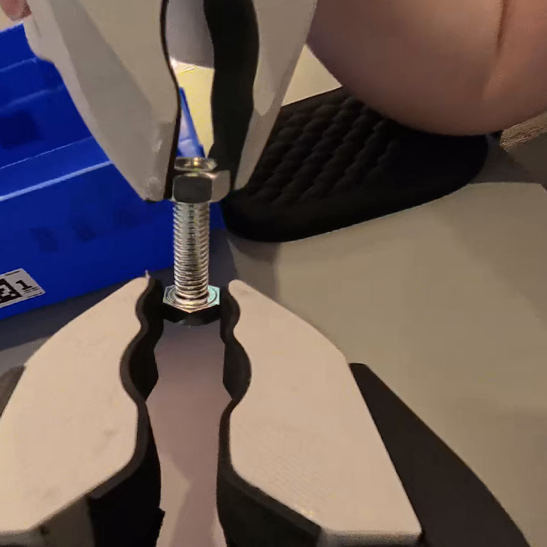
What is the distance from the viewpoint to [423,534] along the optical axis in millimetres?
65

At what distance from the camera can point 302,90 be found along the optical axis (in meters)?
0.422

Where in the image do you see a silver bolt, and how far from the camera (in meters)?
[189,249], 0.119 meters

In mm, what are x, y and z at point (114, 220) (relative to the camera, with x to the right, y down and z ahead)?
(-95, -30, 255)

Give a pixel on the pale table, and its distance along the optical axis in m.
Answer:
(414, 331), 0.268 m

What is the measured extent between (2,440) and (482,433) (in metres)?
0.222

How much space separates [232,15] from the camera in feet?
0.355

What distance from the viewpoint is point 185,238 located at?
0.118 m

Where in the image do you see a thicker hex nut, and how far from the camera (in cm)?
(200, 184), 11.0 cm

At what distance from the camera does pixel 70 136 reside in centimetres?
40.8

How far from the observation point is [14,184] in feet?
1.265

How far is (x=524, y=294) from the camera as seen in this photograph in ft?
0.913

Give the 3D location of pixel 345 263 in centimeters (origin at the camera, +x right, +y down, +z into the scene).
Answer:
(4.1, -0.5, 30.2)

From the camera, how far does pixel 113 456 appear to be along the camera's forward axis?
0.224 ft
